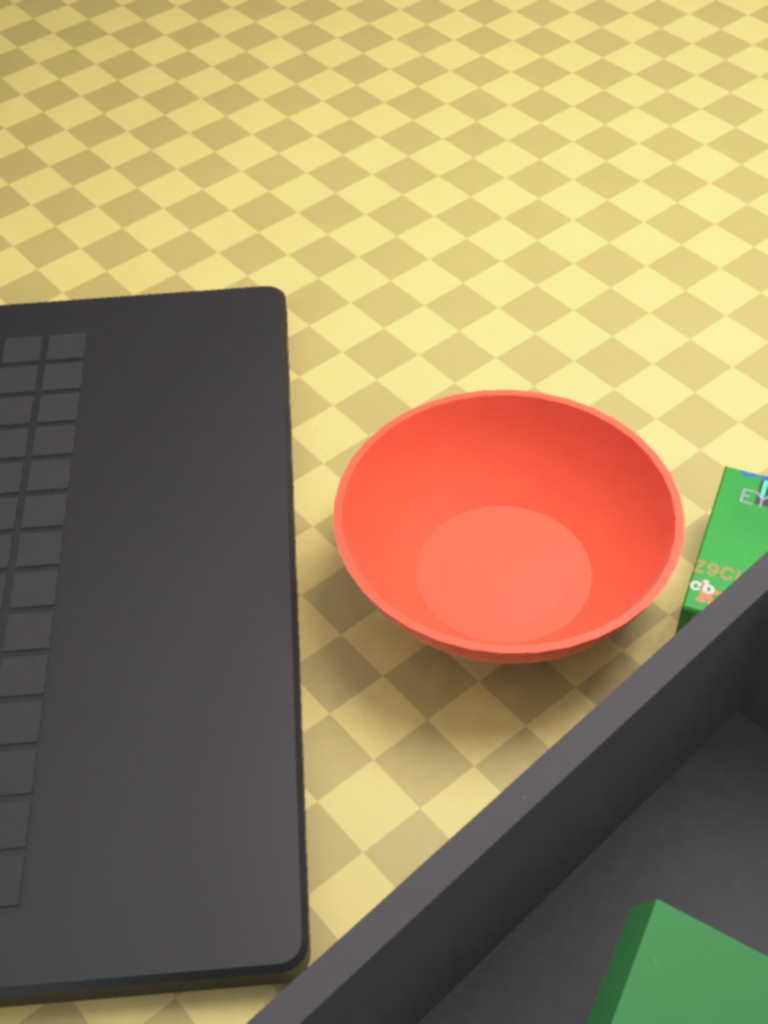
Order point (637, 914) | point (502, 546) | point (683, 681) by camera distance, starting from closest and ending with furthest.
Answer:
1. point (637, 914)
2. point (683, 681)
3. point (502, 546)

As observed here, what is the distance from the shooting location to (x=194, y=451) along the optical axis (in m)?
0.516

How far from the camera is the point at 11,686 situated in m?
0.444

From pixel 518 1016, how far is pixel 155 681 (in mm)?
162

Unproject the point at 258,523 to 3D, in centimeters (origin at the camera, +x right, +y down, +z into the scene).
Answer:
(-4.7, 0.4, 49.0)

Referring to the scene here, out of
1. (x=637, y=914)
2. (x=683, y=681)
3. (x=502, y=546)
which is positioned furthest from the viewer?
(x=502, y=546)

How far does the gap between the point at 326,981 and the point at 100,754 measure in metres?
0.144

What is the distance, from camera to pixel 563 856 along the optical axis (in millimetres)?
386

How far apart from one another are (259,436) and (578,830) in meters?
0.215

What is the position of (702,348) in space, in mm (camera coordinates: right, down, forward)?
(139, -71, 564)

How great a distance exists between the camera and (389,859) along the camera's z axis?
0.411m

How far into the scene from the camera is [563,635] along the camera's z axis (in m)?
0.456

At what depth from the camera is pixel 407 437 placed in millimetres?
490

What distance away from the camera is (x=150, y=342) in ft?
1.839

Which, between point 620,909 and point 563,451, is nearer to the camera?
point 620,909

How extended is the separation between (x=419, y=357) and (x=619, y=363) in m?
0.086

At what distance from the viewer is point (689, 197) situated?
63.7 centimetres

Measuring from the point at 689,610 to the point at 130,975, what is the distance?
0.213m

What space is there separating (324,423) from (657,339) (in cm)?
15.2

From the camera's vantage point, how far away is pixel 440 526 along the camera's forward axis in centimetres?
49.6

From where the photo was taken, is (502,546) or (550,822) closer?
(550,822)

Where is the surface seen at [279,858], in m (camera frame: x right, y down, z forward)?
(-0.032, 0.107, 0.399)

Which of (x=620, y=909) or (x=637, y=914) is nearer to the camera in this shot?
(x=637, y=914)
